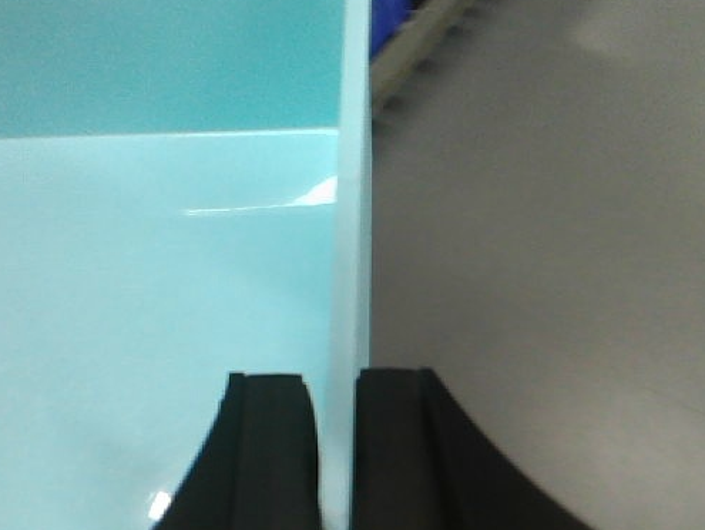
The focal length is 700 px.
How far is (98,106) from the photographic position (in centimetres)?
24.3

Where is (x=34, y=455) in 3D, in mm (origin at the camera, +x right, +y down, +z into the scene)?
(-95, 57, 213)

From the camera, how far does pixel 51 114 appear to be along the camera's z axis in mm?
243

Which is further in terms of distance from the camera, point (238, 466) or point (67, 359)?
point (67, 359)

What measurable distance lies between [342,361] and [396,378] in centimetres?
1.1

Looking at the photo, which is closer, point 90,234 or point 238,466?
point 238,466

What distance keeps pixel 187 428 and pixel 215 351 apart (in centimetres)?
2.5

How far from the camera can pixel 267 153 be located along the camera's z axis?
0.25 metres

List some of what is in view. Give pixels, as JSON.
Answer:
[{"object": "grey floor", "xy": [583, 267]}]

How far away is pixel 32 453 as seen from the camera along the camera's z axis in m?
0.21

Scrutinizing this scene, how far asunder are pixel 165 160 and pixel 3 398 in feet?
0.30

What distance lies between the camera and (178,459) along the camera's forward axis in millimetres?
214

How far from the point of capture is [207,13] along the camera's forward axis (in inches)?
8.92

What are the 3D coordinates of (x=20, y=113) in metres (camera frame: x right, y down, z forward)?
(-0.116, -0.053, 0.243)

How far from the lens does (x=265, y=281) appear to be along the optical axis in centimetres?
23.3

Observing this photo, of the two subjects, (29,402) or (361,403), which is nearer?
(361,403)

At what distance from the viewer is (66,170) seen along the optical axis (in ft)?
0.79

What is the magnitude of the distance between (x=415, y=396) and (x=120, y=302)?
0.15 metres
